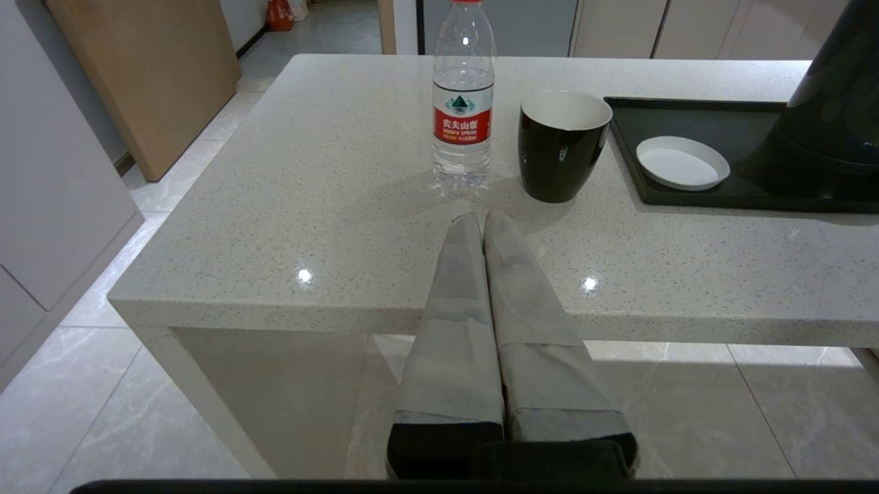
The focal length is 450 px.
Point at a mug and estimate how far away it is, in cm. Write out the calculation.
Location: (566, 117)
Edges: (558, 201), (568, 91)
Span in the image = √((568 − 558)² + (201 − 91)²) = 110 px
Real span ≈ 12.0 cm
Depth = focal length × real span / span in the image = 450 × 12.0 / 110 = 49.1 cm
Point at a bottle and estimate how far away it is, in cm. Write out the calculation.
Location: (465, 42)
Edges: (433, 91), (492, 94)
Span in the image = √((492 − 433)² + (94 − 91)²) = 59 px
Real span ≈ 5.8 cm
Depth = focal length × real span / span in the image = 450 × 5.8 / 59 = 44.2 cm
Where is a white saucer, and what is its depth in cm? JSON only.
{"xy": [682, 163], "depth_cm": 53.8}
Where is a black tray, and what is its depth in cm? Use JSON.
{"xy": [773, 182], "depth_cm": 51.6}
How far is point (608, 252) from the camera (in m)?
0.44
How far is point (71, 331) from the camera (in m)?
1.32
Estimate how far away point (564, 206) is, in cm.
49.0
